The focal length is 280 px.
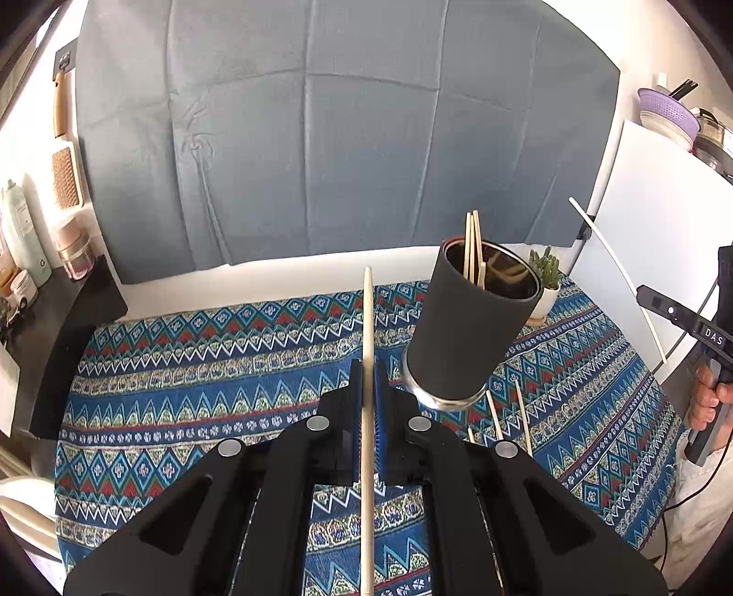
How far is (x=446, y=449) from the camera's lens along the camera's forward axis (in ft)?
0.22

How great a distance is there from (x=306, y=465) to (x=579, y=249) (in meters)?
1.00

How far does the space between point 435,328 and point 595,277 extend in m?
0.81

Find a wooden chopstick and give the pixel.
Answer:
[368, 321]

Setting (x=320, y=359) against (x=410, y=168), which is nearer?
(x=320, y=359)

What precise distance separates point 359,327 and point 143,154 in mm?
417

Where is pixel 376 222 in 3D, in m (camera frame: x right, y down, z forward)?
(0.018, -0.136, 0.484)

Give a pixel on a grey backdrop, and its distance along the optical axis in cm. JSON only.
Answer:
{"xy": [344, 137], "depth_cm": 36.7}

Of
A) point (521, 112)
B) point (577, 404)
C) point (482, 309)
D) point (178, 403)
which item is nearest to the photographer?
point (482, 309)

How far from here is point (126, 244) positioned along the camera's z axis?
1.153 ft

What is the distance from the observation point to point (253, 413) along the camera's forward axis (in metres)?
0.27

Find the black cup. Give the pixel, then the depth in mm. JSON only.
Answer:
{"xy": [467, 334], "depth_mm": 234}

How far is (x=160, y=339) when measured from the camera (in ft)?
1.03

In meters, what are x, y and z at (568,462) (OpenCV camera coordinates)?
(0.251, 0.201, 0.238)

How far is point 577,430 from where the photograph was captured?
272 mm

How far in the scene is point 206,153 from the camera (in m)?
0.32

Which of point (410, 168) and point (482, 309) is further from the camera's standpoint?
point (410, 168)

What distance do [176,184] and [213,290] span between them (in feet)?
0.68

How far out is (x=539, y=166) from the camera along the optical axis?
1.589ft

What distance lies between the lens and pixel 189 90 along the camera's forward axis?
24.6 cm

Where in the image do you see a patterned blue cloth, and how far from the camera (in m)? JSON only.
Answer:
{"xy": [206, 366], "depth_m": 0.303}

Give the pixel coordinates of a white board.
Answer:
(651,229)
